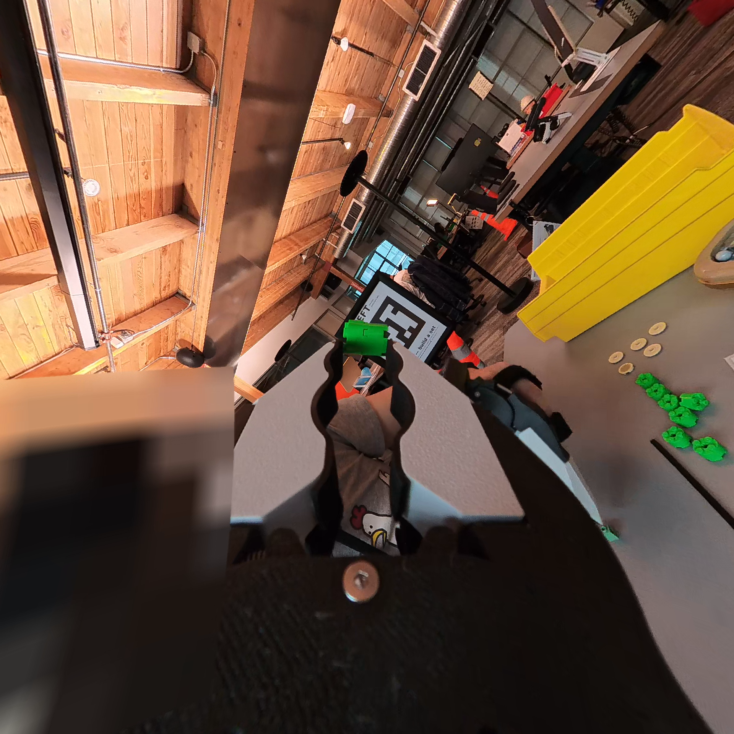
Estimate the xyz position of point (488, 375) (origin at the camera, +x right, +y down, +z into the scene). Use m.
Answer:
(0.142, 0.010, 0.358)

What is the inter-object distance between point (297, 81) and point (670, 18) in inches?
218.52

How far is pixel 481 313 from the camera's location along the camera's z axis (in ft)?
11.88

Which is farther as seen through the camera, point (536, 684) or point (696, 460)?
point (696, 460)

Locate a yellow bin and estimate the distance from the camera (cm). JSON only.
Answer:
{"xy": [635, 238], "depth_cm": 38.2}

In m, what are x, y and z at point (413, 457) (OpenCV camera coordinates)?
(0.011, 0.022, 0.077)

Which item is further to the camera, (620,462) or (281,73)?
(281,73)

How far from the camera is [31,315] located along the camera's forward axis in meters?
2.65

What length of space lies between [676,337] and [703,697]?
1.032ft

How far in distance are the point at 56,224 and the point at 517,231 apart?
514.9cm

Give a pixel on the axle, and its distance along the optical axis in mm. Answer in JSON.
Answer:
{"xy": [691, 480], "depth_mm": 248}

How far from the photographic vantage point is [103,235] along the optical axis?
2742mm

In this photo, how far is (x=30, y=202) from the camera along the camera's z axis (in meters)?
2.15

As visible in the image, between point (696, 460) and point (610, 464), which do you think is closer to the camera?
point (696, 460)

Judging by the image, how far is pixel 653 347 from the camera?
36.0 centimetres

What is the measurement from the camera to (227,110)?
104.02 inches

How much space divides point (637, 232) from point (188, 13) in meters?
3.55

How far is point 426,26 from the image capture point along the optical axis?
190.33 inches

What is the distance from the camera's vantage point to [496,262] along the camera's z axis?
4609 mm
